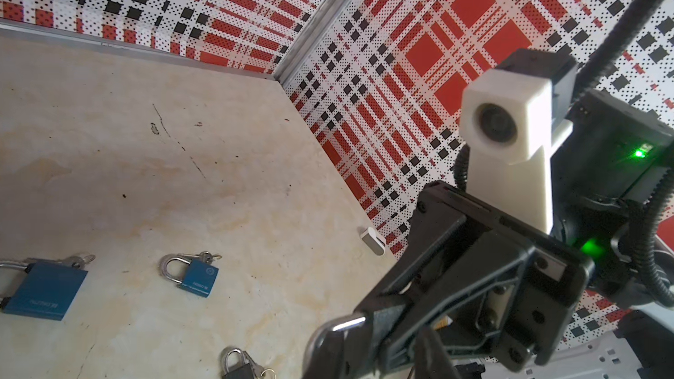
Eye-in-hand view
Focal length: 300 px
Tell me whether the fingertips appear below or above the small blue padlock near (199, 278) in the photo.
Below.
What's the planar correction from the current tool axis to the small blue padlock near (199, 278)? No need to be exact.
22 centimeters left / 19 centimeters down.
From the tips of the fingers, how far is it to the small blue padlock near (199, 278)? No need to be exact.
37 centimeters.
